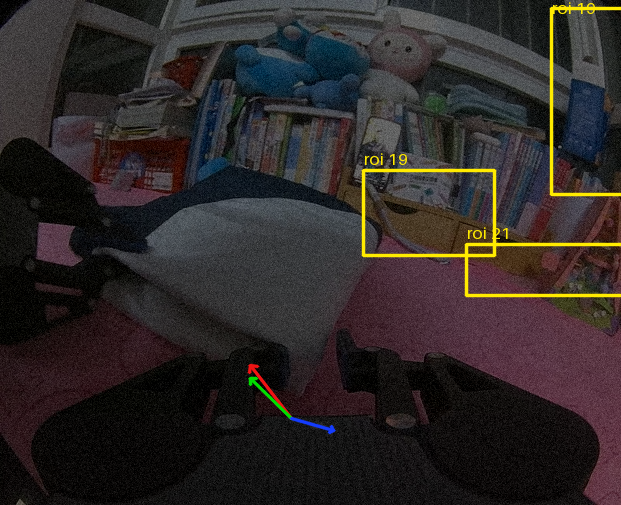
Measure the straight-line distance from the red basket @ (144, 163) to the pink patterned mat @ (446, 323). 0.730 metres.
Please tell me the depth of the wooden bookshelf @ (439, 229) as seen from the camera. 0.540 metres.
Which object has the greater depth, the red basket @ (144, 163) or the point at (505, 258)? The red basket @ (144, 163).
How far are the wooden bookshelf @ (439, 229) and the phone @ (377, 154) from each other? 0.201 metres.
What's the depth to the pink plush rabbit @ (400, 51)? 0.517 metres.
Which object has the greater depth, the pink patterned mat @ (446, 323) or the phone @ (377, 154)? The phone.
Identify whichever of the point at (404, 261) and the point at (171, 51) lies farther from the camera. The point at (171, 51).
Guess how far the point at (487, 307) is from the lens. 0.332 metres.
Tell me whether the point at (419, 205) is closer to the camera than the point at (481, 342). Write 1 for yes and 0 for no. 0
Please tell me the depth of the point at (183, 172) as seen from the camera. 0.599 metres.
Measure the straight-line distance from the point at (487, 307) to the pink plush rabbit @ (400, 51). 0.586 metres.
